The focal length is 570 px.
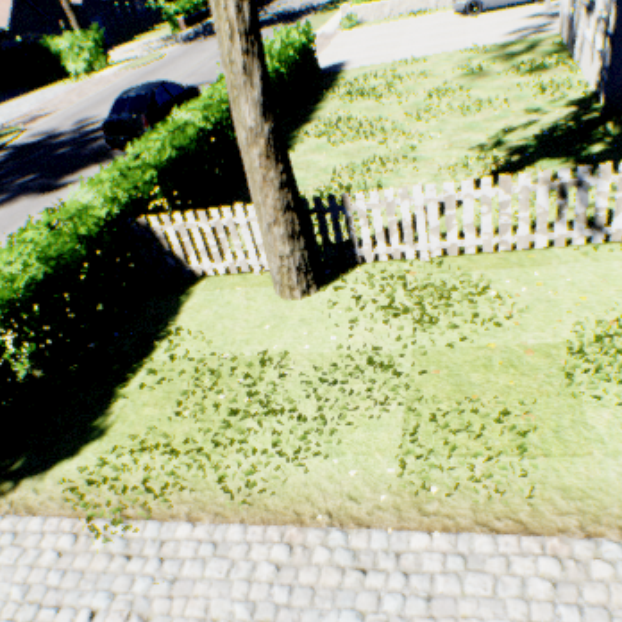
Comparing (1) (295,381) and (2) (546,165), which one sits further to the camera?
(2) (546,165)

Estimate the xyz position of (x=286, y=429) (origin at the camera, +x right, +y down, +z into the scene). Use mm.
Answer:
(-293, 1495, 6938)

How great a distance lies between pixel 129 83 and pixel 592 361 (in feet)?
106

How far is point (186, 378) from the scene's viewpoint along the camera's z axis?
328 inches

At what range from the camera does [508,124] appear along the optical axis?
1481cm

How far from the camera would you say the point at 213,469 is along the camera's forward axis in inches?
261

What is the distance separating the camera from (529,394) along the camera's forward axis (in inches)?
259

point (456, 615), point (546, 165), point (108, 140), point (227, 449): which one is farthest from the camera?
point (108, 140)

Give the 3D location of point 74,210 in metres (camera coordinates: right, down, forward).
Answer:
(-4.01, -1.64, 10.18)

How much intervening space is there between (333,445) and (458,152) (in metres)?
9.53

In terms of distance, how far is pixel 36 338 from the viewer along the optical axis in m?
8.52

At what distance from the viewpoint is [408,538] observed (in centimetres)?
525

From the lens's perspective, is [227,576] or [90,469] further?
[90,469]

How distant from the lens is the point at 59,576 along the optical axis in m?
5.75

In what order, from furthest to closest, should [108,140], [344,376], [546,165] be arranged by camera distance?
1. [108,140]
2. [546,165]
3. [344,376]

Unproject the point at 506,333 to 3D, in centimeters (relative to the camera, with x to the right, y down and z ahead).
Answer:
(265, 34, 766)

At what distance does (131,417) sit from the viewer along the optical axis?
25.7ft

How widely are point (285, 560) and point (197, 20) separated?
5532cm

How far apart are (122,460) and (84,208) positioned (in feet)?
16.3

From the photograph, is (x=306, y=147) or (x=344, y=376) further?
(x=306, y=147)

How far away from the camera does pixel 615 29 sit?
13.1 meters

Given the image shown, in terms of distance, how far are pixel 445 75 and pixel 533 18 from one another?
8.09 m

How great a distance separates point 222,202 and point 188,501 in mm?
9117
